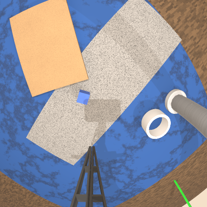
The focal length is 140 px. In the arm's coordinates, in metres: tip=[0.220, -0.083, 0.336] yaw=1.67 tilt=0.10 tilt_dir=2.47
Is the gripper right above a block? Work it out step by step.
Block: pixel (83, 97)
Spot straight below the gripper: (89, 88)
Error right in the picture ≈ -0.019 m
Error up in the picture ≈ -0.019 m
Picture right, in the arm's axes = (cos(yaw), sin(yaw)) = (cos(1.67), sin(1.67)) = (-0.099, 0.995)
Picture up, in the arm's axes = (-sin(yaw), cos(yaw)) = (-0.995, -0.099)
Move = error right * picture right + error up * picture up = -0.019 * (-0.099, 0.995) + (-0.019) * (-0.995, -0.099) = (0.021, -0.017) m
New position = tip + move = (0.220, -0.083) + (0.021, -0.017) = (0.241, -0.100) m
Length of the move = sqrt(0.021^2 + (-0.017)^2) = 0.027 m
Lined up (within 0.02 m)? 0.027 >= 0.02, so no
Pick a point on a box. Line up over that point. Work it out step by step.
Box: pixel (48, 47)
Spot straight below the gripper: (89, 88)
Error right in the picture ≈ -0.110 m
Error up in the picture ≈ 0.130 m
Picture right, in the arm's axes = (cos(yaw), sin(yaw)) = (cos(1.67), sin(1.67)) = (-0.099, 0.995)
Picture up, in the arm's axes = (-sin(yaw), cos(yaw)) = (-0.995, -0.099)
Move = error right * picture right + error up * picture up = -0.110 * (-0.099, 0.995) + 0.130 * (-0.995, -0.099) = (-0.118, -0.122) m
New position = tip + move = (0.220, -0.083) + (-0.118, -0.122) = (0.102, -0.205) m
Length of the move = sqrt((-0.118)^2 + (-0.122)^2) = 0.170 m
Lined up to begin with (within 0.02 m)? 0.170 >= 0.02, so no
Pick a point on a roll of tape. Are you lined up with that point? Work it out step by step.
Roll of tape: pixel (160, 128)
Spot straight below the gripper: (89, 88)
Error right in the picture ≈ 0.250 m
Error up in the picture ≈ -0.157 m
Picture right, in the arm's axes = (cos(yaw), sin(yaw)) = (cos(1.67), sin(1.67)) = (-0.099, 0.995)
Picture up, in the arm's axes = (-sin(yaw), cos(yaw)) = (-0.995, -0.099)
Move = error right * picture right + error up * picture up = 0.250 * (-0.099, 0.995) + (-0.157) * (-0.995, -0.099) = (0.131, 0.264) m
New position = tip + move = (0.220, -0.083) + (0.131, 0.264) = (0.351, 0.181) m
Length of the move = sqrt(0.131^2 + 0.264^2) = 0.295 m
Lined up (within 0.02 m)? 0.295 >= 0.02, so no
